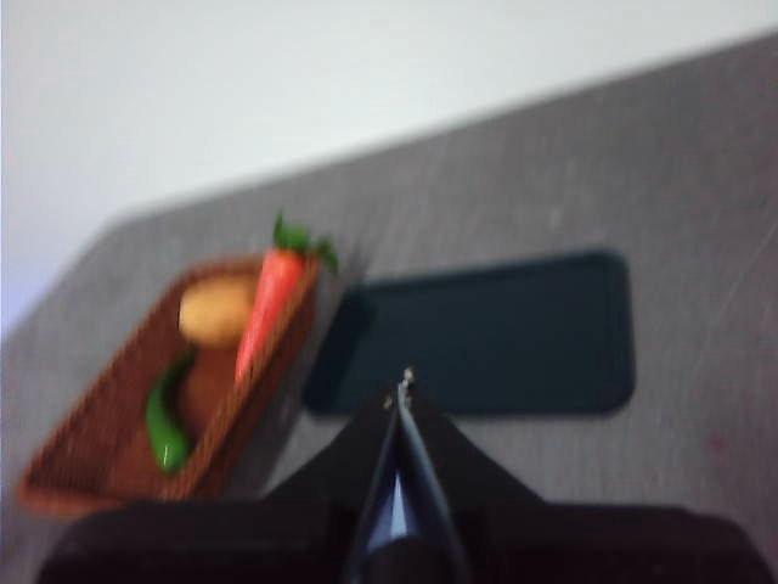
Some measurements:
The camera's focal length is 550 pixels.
depth of the basket @ (x=97, y=458): 0.497 meters
camera range to the potato @ (x=216, y=308): 0.522 meters
max dimension of the dark tray @ (x=488, y=335): 0.271 meters
lens-to-pepper @ (x=168, y=426) distance: 0.483 meters
